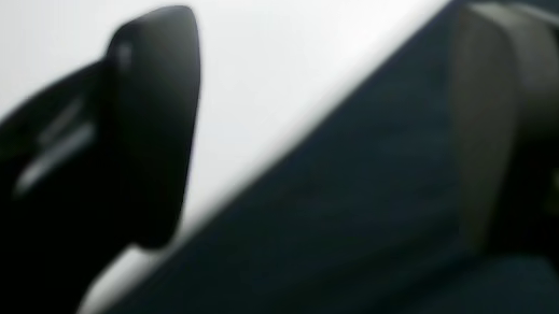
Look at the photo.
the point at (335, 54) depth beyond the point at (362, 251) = 3.8 centimetres
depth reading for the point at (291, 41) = 25.4 centimetres
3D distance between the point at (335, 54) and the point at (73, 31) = 11.1 centimetres
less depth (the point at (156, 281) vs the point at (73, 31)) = the point at (156, 281)
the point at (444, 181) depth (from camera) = 22.8 centimetres
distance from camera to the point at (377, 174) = 22.8 centimetres
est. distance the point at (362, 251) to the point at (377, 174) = 3.1 centimetres
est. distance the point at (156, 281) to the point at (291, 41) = 11.3 centimetres
